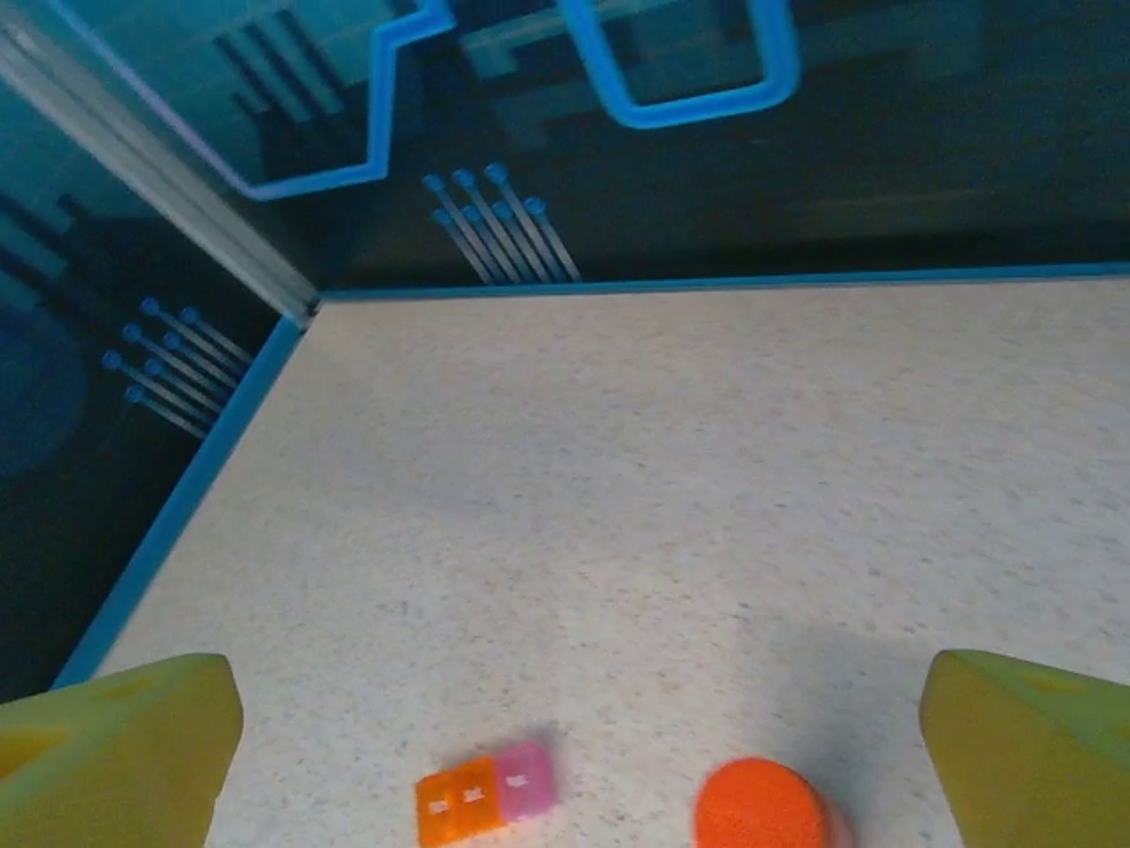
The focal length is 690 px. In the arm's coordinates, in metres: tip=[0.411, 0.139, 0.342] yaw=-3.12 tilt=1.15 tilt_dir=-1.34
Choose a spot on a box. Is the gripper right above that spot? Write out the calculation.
Box: pixel (484, 795)
Where the gripper would land: below the image
Offset right in the image ≈ -0.205 m
Offset up in the image ≈ 0.045 m
Image right, in the arm's axes = (cos(yaw), sin(yaw)) = (cos(-3.12), sin(-3.12)) = (-1.000, -0.022)
Image up, in the arm's axes = (-sin(yaw), cos(yaw)) = (0.022, -1.000)
Move = offset right × image right + offset up × image up = -0.205 × (-1.000, -0.022) + 0.045 × (0.022, -1.000) = (0.206, -0.040) m
Target = tip + move = (0.411, 0.139) + (0.206, -0.040) = (0.617, 0.099) m
Distance to move = √(0.206² + (-0.040)²) = 0.210 m
Lined up (within 0.02 m)? 0.210 ≥ 0.02, so no
